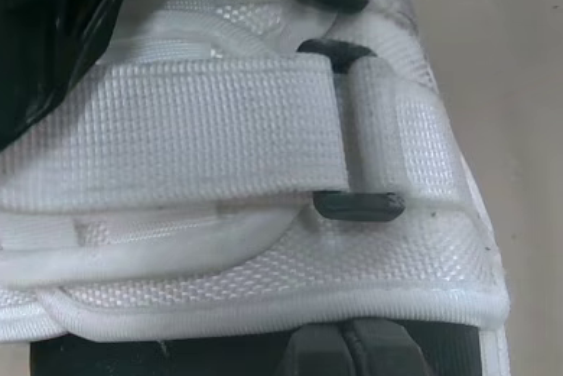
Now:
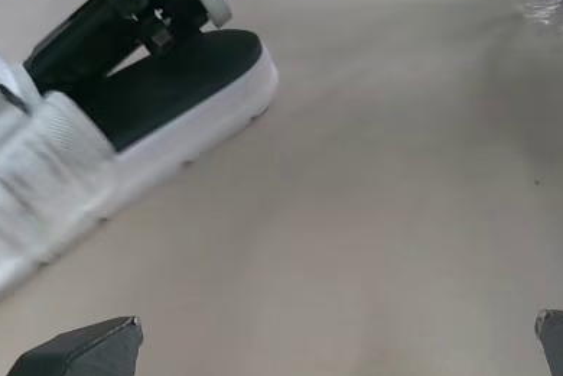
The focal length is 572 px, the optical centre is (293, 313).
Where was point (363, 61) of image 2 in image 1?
out of view
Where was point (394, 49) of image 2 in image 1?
out of view
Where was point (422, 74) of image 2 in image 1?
out of view
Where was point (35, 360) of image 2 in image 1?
on the gripper
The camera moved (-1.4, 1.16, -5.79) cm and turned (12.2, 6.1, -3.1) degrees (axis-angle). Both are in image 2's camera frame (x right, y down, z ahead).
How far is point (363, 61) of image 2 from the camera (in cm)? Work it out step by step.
In image 1: out of view, so can't triangulate
Depth ≈ 29.4 cm
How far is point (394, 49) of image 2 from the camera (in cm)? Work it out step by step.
In image 1: out of view, so can't triangulate
Depth ≈ 29.6 cm
